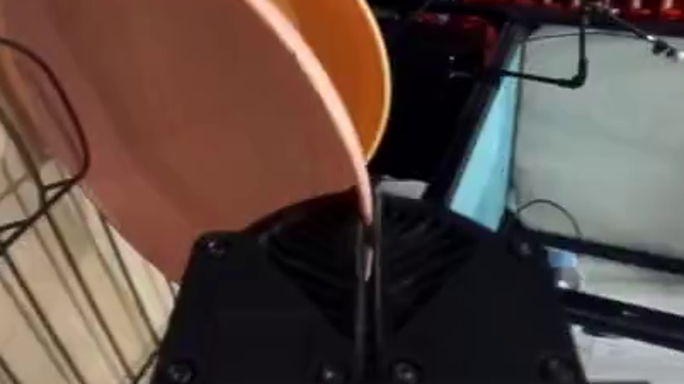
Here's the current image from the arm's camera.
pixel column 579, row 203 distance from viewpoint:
275.2 centimeters
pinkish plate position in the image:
column 186, row 82
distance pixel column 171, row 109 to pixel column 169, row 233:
6.4 centimeters
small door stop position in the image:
Not in frame
